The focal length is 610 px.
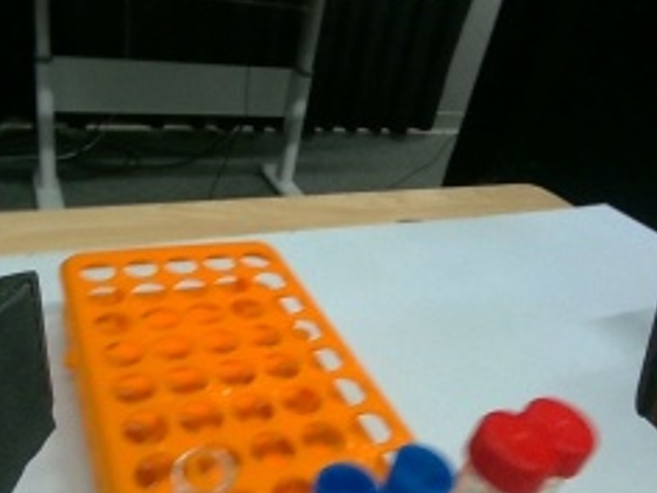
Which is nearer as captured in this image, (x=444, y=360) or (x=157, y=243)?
(x=444, y=360)

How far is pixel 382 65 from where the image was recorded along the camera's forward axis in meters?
2.508

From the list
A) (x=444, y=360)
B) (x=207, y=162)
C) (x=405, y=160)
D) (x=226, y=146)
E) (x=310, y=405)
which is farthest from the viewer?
(x=405, y=160)

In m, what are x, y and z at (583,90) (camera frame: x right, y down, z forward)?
(0.539, -0.331, 1.339)

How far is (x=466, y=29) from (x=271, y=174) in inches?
46.03

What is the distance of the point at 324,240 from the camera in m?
0.492

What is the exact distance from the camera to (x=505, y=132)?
155.3 centimetres

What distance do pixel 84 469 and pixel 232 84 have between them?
1.695 metres

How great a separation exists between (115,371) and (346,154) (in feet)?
7.345

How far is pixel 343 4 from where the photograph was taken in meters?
2.279

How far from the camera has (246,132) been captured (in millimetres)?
2415

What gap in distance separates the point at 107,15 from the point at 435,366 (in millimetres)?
1758

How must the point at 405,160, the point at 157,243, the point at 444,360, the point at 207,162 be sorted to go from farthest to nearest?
the point at 405,160
the point at 207,162
the point at 157,243
the point at 444,360

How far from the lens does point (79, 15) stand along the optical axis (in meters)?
1.746

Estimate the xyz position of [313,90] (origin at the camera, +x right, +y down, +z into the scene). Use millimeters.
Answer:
(-65, -614, 2419)

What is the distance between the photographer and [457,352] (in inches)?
15.69

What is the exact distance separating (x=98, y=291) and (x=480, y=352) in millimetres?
245

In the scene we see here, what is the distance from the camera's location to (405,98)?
104.37 inches

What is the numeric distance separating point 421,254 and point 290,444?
29.0 centimetres

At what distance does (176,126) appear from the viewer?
228.9cm

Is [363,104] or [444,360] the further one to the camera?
[363,104]

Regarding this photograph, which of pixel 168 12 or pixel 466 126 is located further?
pixel 168 12

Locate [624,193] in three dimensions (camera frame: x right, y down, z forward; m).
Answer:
(0.595, -0.105, 1.265)
